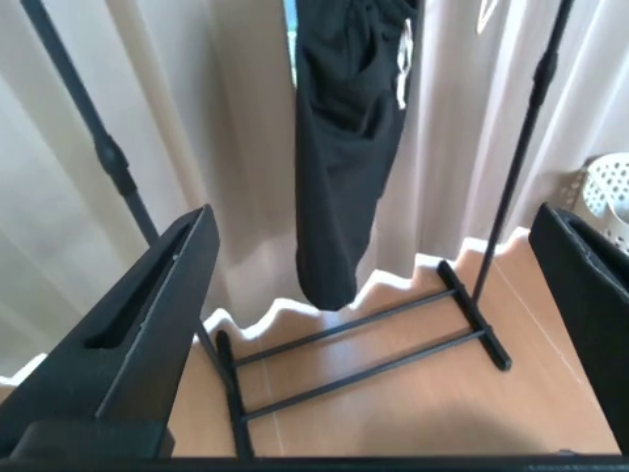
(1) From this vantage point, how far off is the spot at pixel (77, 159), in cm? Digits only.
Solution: 84.6
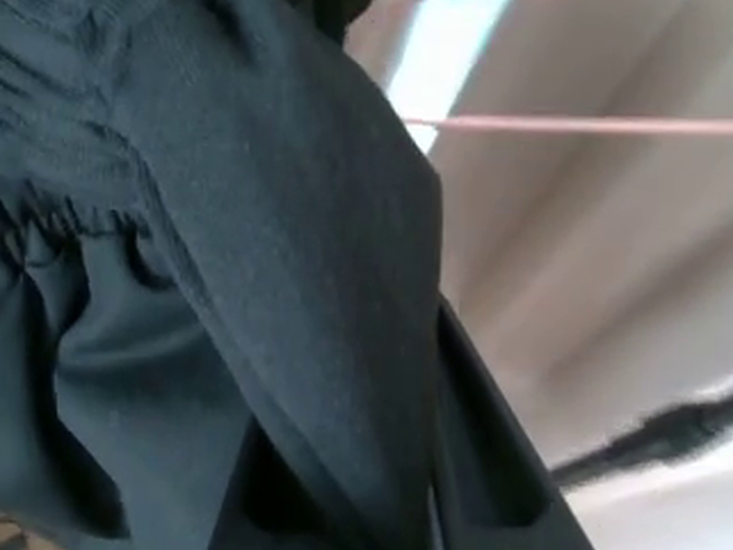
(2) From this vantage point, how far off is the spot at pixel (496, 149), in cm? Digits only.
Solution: 78.6
